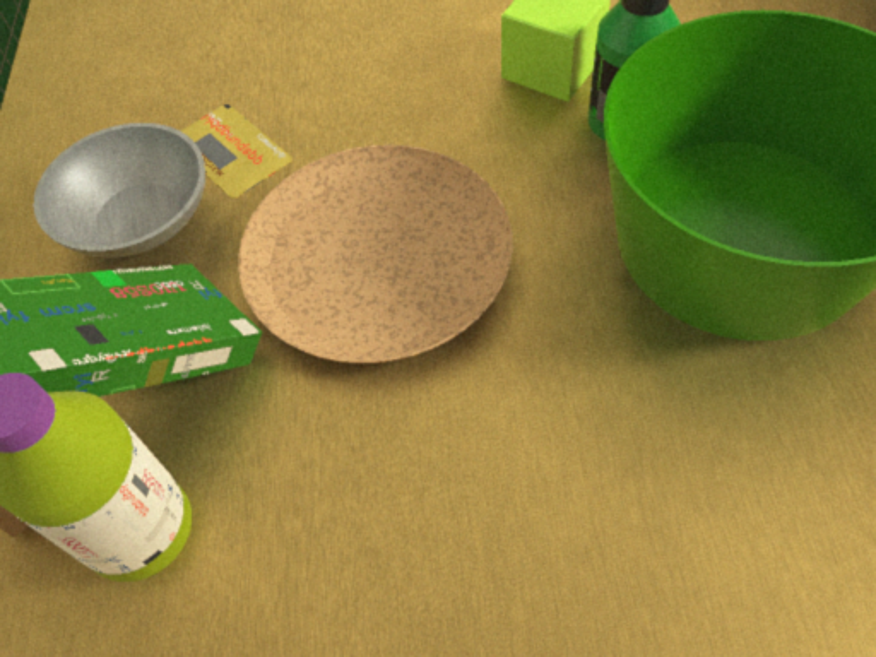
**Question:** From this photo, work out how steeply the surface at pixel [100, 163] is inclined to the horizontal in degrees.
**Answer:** Approximately 52°.

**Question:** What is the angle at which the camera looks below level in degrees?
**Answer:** Approximately 57°.

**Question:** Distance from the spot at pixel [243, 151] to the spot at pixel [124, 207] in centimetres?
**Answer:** Approximately 9 cm.

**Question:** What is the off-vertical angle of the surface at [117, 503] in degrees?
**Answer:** Approximately 0°.

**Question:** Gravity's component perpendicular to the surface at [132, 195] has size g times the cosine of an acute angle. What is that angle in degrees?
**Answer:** Approximately 1°.

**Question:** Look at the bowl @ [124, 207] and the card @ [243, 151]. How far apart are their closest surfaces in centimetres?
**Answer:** Approximately 2 cm.

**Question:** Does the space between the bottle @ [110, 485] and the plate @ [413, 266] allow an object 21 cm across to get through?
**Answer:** No.

